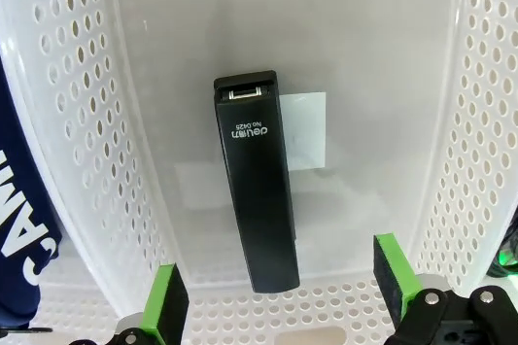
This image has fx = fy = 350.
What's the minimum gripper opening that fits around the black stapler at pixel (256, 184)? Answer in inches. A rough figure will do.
The physical width of the black stapler at pixel (256, 184) comes out to 1 in.
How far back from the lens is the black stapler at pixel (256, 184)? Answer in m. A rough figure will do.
Relative to the camera, the black stapler at pixel (256, 184) sits at a depth of 0.17 m.
